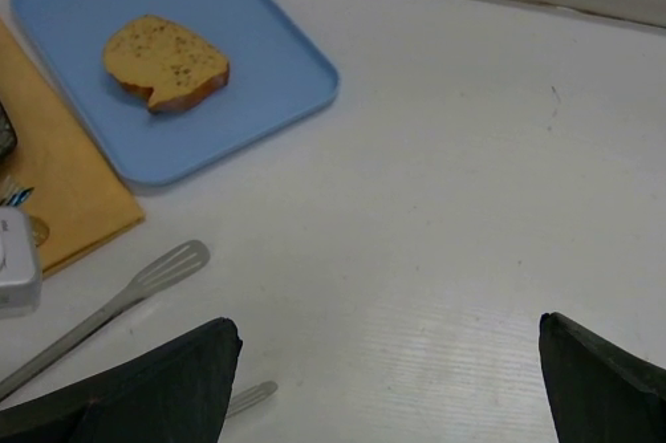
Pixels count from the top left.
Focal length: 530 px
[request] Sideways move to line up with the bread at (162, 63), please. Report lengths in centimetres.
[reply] Something like 21.4 cm to the left.
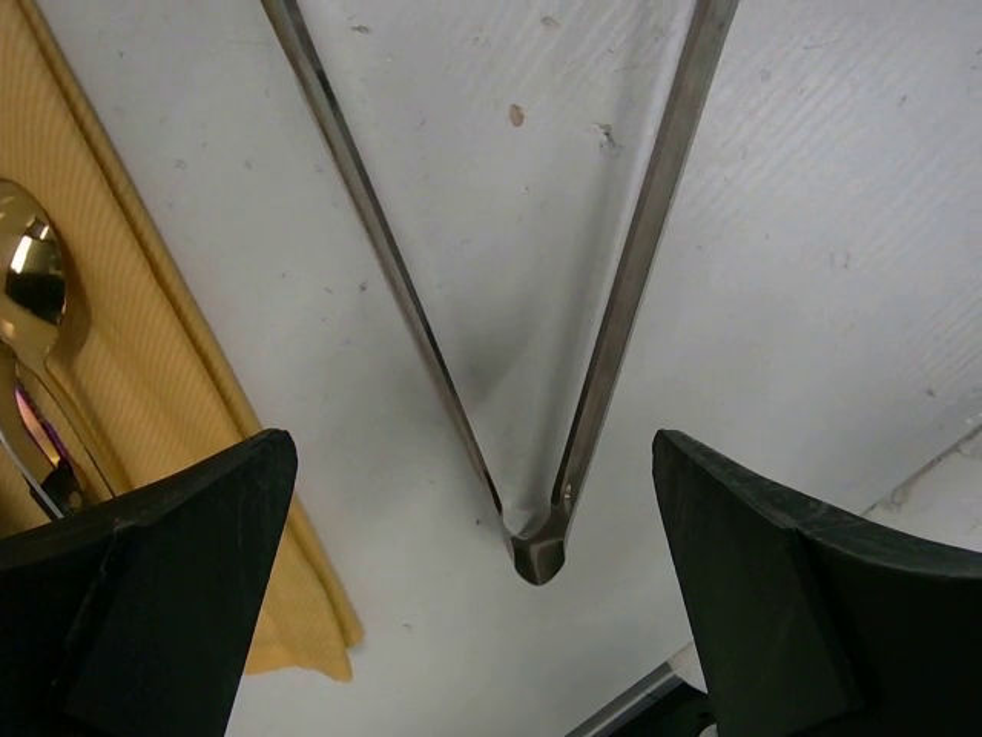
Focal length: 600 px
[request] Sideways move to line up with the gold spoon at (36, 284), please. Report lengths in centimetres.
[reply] Something like 13.5 cm to the left.
